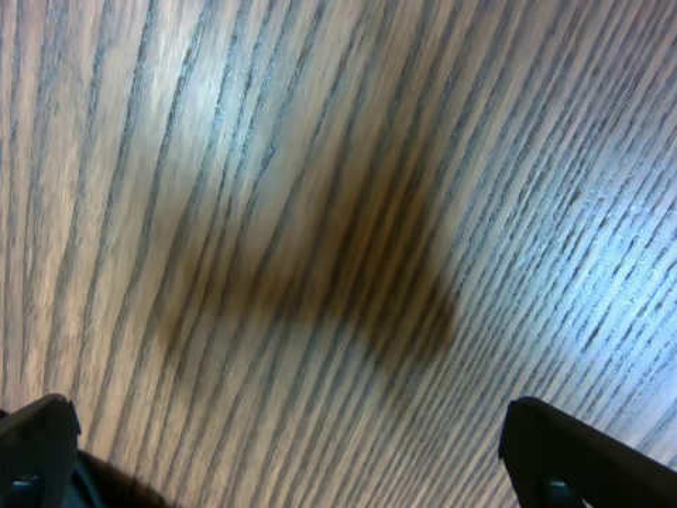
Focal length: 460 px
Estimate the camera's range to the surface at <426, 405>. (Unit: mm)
127 millimeters, roughly.
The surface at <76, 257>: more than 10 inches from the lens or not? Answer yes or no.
No.
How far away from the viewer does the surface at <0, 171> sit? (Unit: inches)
It's roughly 4.3 inches from the lens.
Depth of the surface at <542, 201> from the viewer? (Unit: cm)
Looks like 10.7 centimeters.
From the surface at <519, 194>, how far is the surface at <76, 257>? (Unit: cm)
Around 11.3 centimeters, point to point.
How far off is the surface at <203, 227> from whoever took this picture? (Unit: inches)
Estimated at 4.4 inches.
